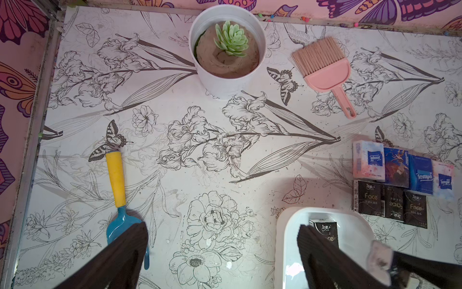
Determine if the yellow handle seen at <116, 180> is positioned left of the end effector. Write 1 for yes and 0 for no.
1
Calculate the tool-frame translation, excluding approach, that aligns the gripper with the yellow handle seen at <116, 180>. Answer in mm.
208 to the left, 114 down
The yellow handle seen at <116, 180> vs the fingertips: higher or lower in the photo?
higher
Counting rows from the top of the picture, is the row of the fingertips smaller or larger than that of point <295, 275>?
smaller
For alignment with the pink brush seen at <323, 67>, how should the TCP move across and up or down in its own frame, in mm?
237 to the right, 61 up
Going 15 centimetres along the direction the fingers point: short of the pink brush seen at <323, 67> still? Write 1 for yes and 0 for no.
1
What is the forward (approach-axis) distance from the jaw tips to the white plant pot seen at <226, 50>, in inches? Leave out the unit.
9
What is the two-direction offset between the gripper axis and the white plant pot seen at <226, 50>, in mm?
3 to the right, 93 up
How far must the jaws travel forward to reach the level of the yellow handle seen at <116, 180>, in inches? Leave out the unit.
7
